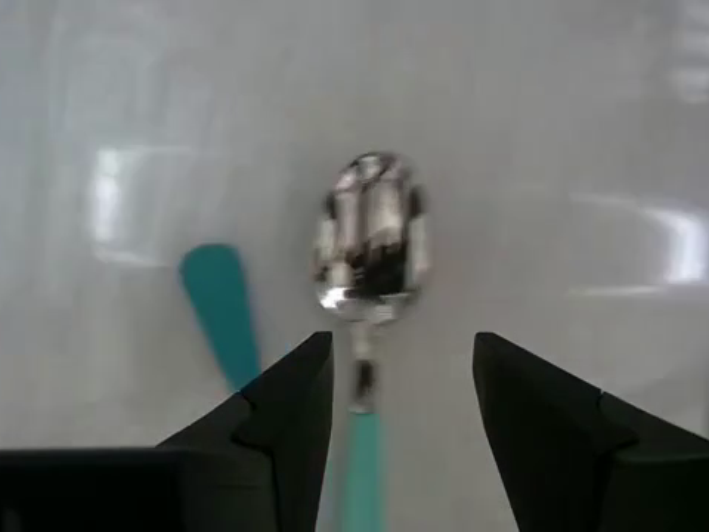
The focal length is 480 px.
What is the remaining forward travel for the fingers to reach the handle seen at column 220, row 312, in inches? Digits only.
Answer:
2.4
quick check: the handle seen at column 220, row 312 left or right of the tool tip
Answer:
left
